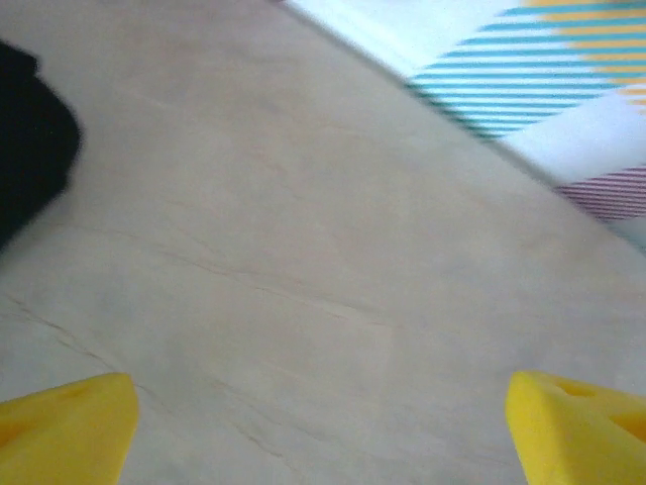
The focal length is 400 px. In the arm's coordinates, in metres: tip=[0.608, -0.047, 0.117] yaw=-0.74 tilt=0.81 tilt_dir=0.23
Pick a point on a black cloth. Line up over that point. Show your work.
Black cloth: pixel (30, 142)
Where the gripper would land: (212, 360)
Error right in the picture ≈ -0.068 m
Error up in the picture ≈ 0.072 m
Picture right, in the arm's axes = (cos(yaw), sin(yaw)) = (cos(-0.74), sin(-0.74)) = (0.738, -0.674)
Picture up, in the arm's axes = (-sin(yaw), cos(yaw)) = (0.674, 0.738)
Move = error right × picture right + error up × picture up = -0.068 × (0.738, -0.674) + 0.072 × (0.674, 0.738) = (-0.002, 0.099) m
New position = tip + move = (0.608, -0.047) + (-0.002, 0.099) = (0.606, 0.052) m
Distance to move = √((-0.002)² + 0.099²) = 0.099 m
Lined up already (within 0.02 m)? 0.099 ≥ 0.02, so no
